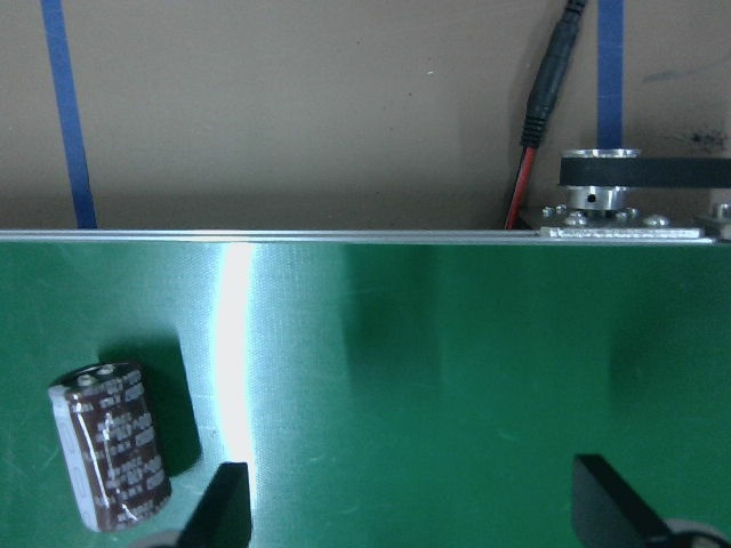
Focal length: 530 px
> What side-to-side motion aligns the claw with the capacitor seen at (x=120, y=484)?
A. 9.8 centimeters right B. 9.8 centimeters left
B. 9.8 centimeters left
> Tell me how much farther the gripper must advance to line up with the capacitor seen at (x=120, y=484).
2.2 centimeters
